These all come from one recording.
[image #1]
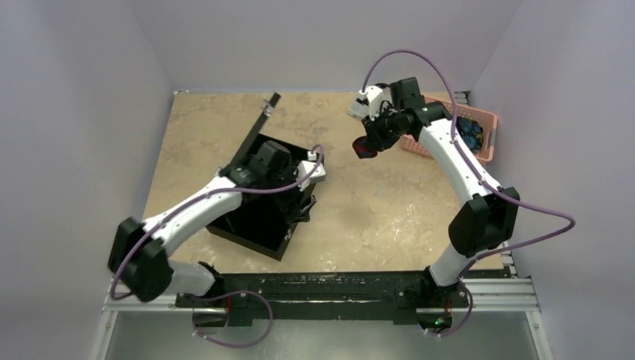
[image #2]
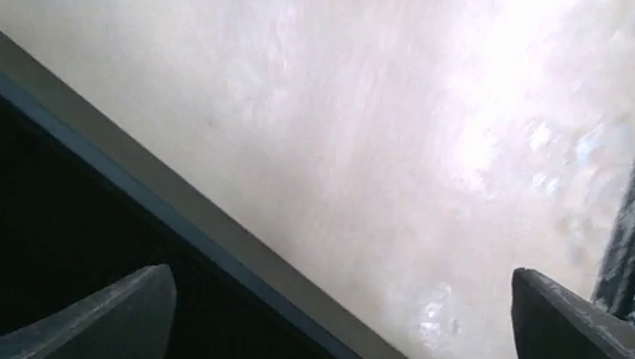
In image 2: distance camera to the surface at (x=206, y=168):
27.6 cm
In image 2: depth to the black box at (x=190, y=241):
18.5 cm
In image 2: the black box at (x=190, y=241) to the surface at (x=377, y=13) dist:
14.8 cm
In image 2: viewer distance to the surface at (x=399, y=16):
27.8 cm
